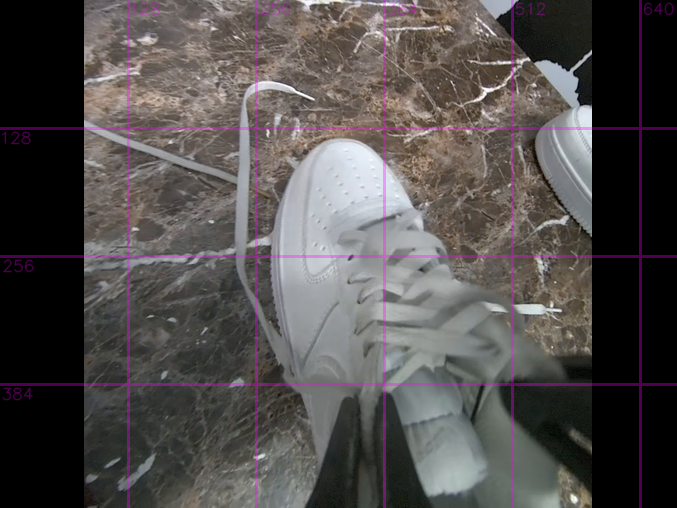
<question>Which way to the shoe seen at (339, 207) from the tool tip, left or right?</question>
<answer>Left.</answer>
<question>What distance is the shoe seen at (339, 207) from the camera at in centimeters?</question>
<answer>16.7 centimetres.</answer>
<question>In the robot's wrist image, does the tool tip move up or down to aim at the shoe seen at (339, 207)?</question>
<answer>Up.</answer>
